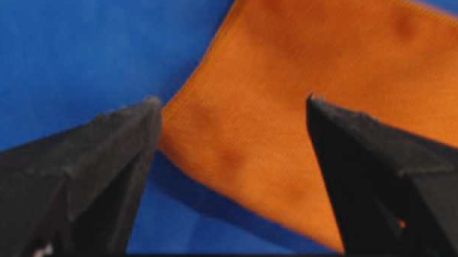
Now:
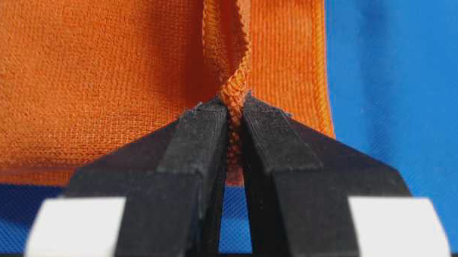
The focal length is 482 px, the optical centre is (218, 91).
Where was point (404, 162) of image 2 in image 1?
out of view
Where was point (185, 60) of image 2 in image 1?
out of view
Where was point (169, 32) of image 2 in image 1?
out of view
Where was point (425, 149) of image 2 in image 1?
out of view
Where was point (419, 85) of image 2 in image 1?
out of view
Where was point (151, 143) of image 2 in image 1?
on the gripper
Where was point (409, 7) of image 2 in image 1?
out of view
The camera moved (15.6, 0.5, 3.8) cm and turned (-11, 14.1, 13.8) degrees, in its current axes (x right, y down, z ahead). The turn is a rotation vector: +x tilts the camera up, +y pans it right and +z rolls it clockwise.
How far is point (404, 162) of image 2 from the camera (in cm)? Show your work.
Match in image 1: out of view, so can't triangulate
Depth ~ 20.7 cm
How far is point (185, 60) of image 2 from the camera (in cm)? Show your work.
Match in image 1: out of view, so can't triangulate
Depth ~ 19.1 cm
